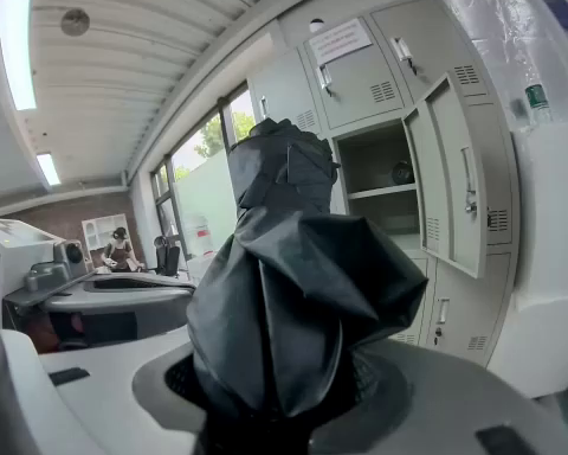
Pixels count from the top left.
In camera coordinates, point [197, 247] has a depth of 5 feet.
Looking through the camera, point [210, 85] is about 5 feet away.
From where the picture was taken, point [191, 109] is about 6 feet away.
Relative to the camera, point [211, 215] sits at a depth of 8 feet.
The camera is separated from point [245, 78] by 5 feet.
